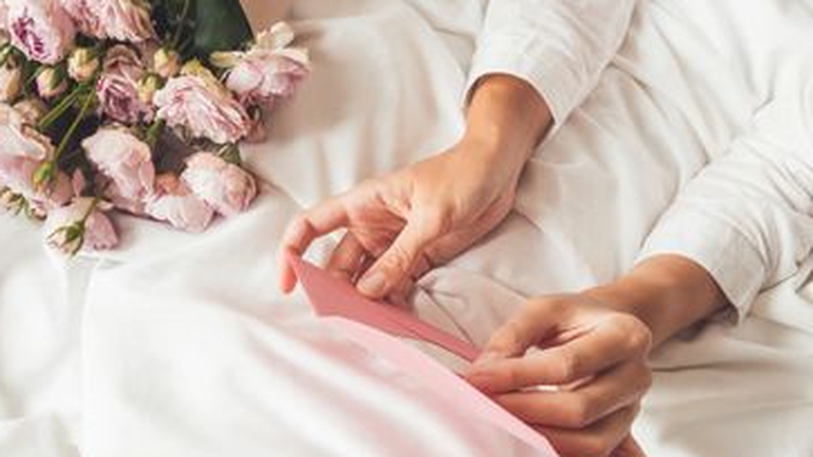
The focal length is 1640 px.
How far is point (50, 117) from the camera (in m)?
0.90
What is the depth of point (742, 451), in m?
0.85
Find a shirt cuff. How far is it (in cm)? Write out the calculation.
Location: (711, 254)
Endpoints: (659, 222), (762, 285)
Size in pixels = √((762 - 659)² + (285 - 222)²) = 121 px
Physical size ≈ 6.6 cm
Distance from the camera = focal length × physical size / size in pixels = 1640 × 6.6 / 121 = 89.5 cm
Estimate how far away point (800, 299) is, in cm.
91.0
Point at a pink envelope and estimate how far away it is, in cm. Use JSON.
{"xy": [406, 357], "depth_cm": 75.5}
